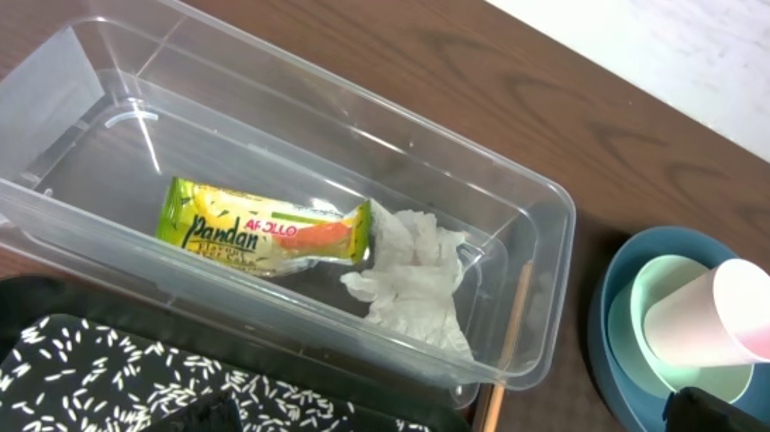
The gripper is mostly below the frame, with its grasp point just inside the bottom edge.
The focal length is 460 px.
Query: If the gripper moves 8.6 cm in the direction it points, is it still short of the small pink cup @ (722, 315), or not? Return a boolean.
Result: true
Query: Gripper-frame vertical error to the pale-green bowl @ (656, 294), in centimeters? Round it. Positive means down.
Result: 12
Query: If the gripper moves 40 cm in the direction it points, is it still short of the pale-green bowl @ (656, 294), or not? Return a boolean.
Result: false
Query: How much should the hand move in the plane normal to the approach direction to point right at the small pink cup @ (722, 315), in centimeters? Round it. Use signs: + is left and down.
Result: (-20, 12)
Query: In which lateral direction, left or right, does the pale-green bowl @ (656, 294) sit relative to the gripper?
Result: right
